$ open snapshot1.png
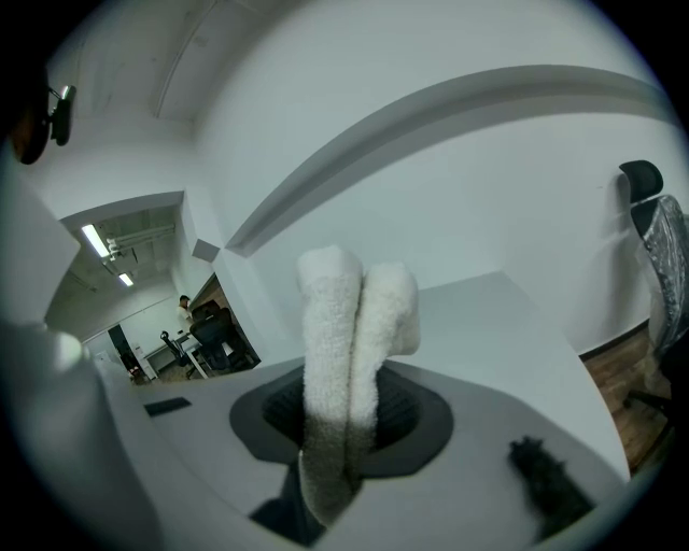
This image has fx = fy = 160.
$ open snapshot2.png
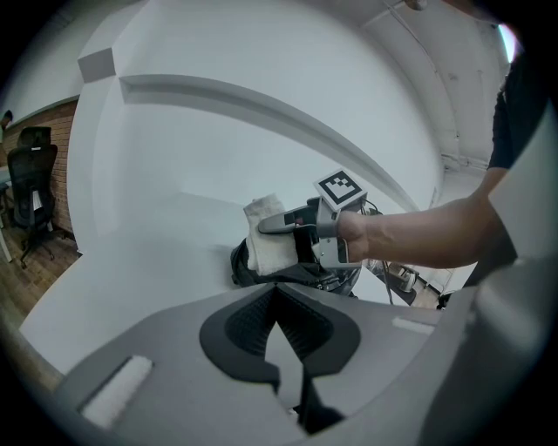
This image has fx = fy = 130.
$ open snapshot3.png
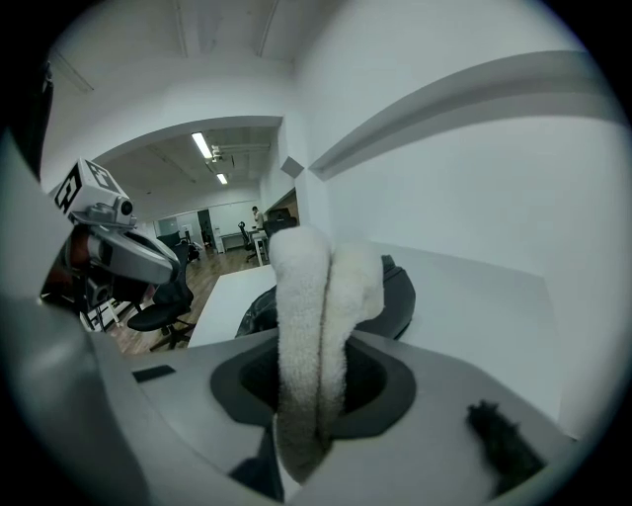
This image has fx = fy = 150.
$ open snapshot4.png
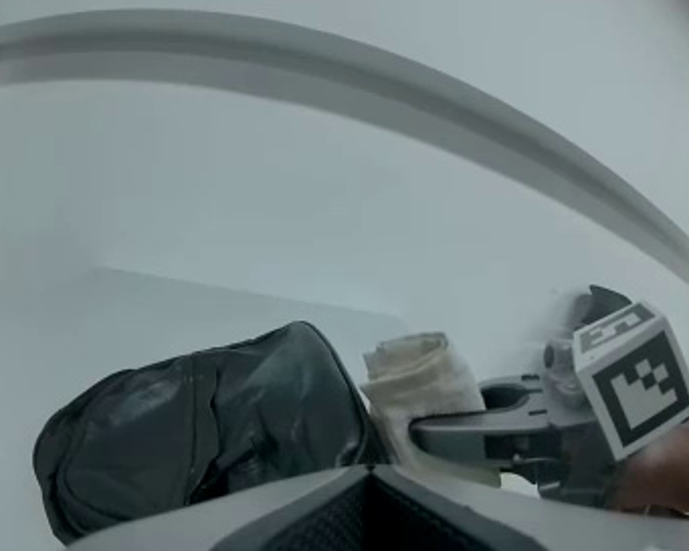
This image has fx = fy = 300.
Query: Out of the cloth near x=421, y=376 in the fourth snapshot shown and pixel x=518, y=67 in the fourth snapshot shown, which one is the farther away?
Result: Pixel x=518, y=67 in the fourth snapshot shown
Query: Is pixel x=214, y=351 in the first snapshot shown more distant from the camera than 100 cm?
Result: Yes
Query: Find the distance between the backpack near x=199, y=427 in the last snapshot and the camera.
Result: 24.4 cm
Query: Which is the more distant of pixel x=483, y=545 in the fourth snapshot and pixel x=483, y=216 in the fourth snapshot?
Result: Pixel x=483, y=216 in the fourth snapshot
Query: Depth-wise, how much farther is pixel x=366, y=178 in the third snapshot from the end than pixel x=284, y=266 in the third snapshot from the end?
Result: 96.7 cm
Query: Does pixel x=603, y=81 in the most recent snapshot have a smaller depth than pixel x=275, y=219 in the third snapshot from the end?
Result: No
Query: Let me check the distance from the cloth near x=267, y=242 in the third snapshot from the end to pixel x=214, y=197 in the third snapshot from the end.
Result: 80.1 cm
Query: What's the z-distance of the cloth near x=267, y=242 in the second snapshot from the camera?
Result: 23.6 cm
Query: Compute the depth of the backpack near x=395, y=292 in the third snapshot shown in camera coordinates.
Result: 18.7 cm
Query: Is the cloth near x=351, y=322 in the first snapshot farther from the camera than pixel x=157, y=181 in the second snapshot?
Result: No
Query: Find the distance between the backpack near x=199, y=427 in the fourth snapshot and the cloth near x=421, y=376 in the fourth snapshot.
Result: 20.3 cm
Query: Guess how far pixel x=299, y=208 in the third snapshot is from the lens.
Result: 177.9 cm
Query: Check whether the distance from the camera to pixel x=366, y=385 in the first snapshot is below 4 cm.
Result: No
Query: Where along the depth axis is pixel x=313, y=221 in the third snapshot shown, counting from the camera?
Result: 154.7 cm
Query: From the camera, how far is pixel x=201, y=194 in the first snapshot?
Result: 105.0 cm
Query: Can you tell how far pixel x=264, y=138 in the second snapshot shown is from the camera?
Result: 82.0 cm
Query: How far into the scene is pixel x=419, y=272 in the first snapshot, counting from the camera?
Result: 69.0 cm
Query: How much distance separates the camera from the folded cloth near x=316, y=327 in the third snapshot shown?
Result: 7.5 cm
